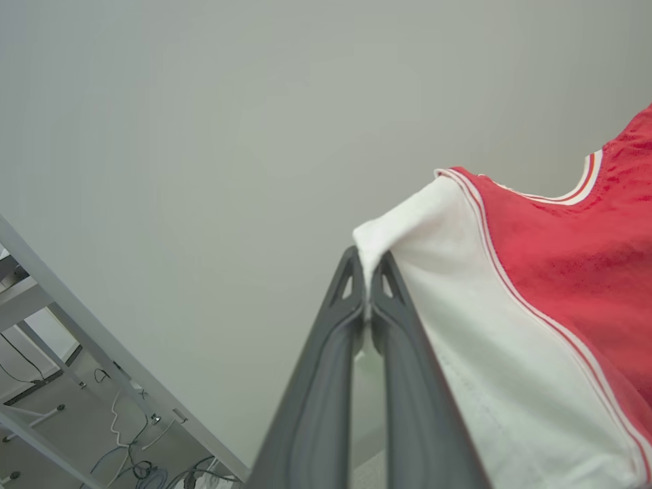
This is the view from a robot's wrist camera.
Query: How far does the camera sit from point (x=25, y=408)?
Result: Roughly 224.1 centimetres from the viewpoint.
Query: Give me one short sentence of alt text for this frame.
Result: A grey two-fingered gripper pinches the white edge of a red and white garment over a plain pale surface.
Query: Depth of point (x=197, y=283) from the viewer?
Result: 52.6 centimetres, roughly.
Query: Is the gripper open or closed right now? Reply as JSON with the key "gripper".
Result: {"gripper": "closed"}
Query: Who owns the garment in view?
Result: Can't tell from the photo.
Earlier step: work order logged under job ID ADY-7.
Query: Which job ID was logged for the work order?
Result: ADY-7
